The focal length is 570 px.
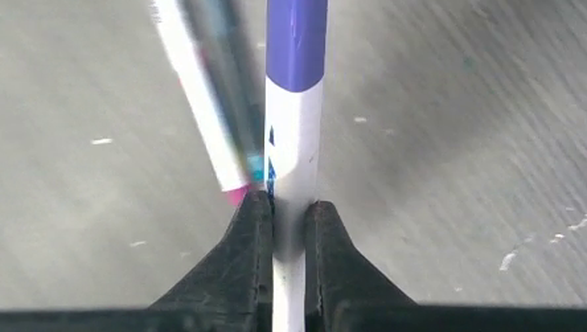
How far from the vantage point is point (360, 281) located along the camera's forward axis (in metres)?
0.09

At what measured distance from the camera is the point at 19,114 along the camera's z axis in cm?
25.2

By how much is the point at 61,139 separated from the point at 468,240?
0.576 feet

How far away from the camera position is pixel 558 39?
181 mm

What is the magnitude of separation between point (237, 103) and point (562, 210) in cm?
12.5

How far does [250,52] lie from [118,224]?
105 mm

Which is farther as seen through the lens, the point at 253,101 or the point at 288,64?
the point at 253,101

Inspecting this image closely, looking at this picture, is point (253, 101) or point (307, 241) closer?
point (307, 241)

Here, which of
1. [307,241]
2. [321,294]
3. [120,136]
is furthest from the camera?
[120,136]

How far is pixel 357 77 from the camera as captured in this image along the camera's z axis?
0.20 meters

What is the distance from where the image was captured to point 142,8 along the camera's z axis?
0.711 feet

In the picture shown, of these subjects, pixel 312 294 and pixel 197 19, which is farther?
pixel 197 19

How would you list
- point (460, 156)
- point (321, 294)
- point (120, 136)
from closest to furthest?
point (321, 294), point (460, 156), point (120, 136)

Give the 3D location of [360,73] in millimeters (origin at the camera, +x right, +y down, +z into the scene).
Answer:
(24, -33, 203)

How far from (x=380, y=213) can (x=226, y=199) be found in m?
0.06

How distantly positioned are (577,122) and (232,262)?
14.3cm

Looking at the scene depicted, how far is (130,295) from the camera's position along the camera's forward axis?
0.28 meters

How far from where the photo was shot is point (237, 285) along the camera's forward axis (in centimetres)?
8.9

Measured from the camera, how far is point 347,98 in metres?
0.21

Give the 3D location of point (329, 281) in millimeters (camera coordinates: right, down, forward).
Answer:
(6, 18, 90)

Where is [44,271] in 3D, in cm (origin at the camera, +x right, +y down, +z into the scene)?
(-12.2, 5.2, 28.5)

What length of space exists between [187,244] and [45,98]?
0.285 feet

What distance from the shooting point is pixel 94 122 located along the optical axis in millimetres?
243
